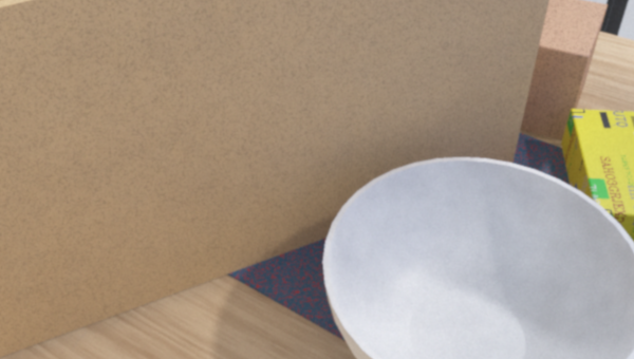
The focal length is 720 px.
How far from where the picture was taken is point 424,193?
0.452m

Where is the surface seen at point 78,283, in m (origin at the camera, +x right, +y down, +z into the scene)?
(-0.140, 0.061, 0.415)

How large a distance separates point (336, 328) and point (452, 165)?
0.122 m

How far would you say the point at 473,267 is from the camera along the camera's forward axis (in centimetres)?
46.0

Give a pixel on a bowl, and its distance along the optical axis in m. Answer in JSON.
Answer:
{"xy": [486, 288], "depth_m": 0.452}

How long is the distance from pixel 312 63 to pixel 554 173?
0.235 m

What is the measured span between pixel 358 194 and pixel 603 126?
206 millimetres

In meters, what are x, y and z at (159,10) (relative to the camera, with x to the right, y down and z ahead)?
(-0.073, -0.079, 0.327)

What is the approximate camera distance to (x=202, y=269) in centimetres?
45.6

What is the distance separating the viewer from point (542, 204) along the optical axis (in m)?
0.440

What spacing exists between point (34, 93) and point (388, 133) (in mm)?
216

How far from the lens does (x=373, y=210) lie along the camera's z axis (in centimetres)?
43.8

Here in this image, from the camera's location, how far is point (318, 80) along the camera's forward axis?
1.305 feet

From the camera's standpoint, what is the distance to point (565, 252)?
1.425ft

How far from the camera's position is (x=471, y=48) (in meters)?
0.435
